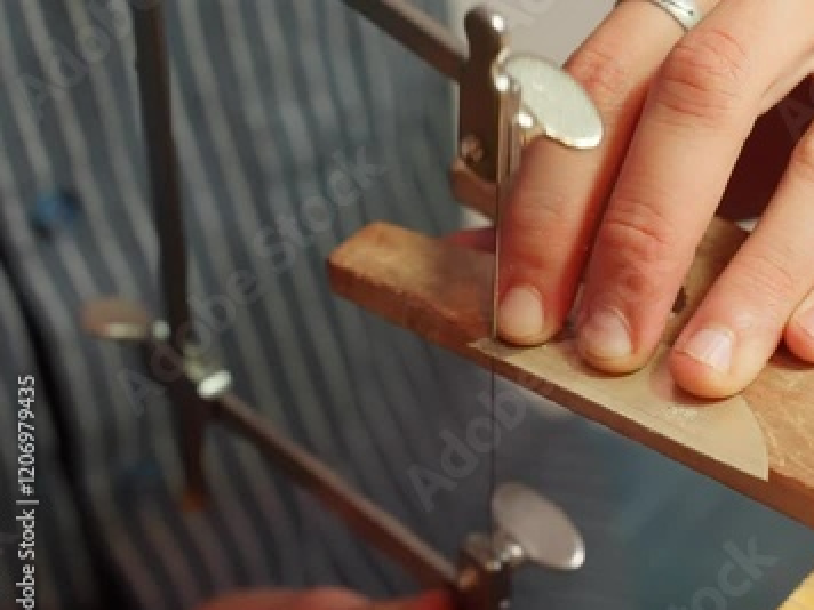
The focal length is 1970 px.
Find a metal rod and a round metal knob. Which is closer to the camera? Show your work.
Metal rod: pixel (339, 496), depth: about 45.6 cm
Round metal knob: pixel (554, 101), depth: about 33.2 cm
Depths: 33.2 < 45.6
Closer: round metal knob
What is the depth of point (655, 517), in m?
0.509
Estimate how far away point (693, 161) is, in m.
0.360
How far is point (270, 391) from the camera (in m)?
0.525
